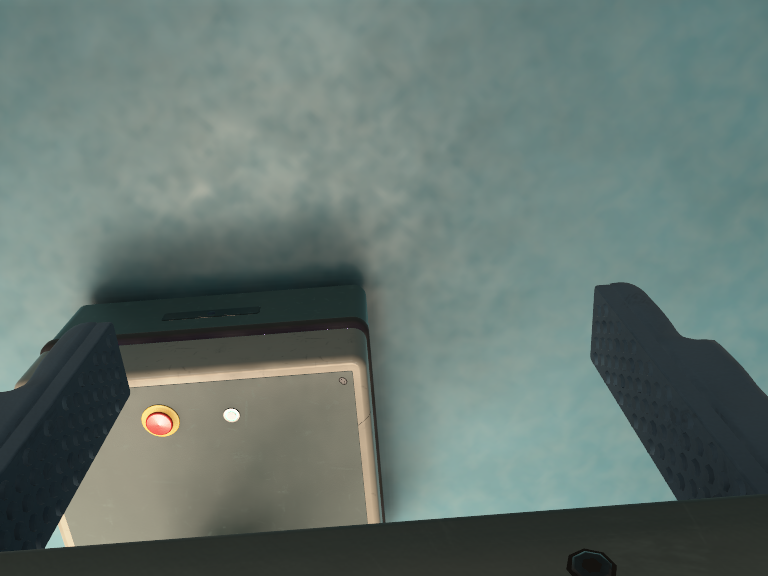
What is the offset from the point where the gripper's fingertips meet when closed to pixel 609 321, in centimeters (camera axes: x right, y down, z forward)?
(5.5, -0.5, -1.4)

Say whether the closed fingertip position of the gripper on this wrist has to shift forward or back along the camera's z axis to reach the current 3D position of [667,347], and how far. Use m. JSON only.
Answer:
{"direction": "back", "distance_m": 0.034}

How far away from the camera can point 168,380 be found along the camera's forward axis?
85.1 centimetres

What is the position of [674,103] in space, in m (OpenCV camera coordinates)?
(0.418, -0.265, 0.991)

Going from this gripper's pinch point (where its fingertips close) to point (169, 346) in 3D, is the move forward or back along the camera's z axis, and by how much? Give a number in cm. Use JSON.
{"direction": "forward", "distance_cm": 74.4}

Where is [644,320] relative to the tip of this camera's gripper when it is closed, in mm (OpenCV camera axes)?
(59, -6, -23)

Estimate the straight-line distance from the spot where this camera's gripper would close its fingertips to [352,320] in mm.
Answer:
771

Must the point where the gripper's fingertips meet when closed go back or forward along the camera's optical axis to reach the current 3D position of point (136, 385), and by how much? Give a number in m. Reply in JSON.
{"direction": "forward", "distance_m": 0.689}

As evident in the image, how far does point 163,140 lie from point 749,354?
3.299 ft

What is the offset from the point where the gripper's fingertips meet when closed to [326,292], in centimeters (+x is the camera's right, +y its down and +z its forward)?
(-8.0, -0.6, 86.8)

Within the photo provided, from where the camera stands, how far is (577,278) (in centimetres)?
109.8

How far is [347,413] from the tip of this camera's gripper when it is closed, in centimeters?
73.2

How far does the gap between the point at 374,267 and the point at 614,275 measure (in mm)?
383

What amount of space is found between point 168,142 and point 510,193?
0.506 meters

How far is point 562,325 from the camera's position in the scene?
1132 millimetres

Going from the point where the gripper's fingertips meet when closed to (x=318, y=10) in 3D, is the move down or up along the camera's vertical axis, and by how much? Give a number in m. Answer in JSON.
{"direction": "up", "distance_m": 0.385}

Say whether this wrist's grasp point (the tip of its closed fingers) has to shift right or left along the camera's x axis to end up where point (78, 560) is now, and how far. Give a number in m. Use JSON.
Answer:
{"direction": "left", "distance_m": 0.026}

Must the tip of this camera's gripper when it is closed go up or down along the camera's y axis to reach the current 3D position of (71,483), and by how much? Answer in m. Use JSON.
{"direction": "down", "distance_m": 0.025}

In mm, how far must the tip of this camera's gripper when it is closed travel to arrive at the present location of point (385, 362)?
992

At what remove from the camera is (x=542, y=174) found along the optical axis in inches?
40.44
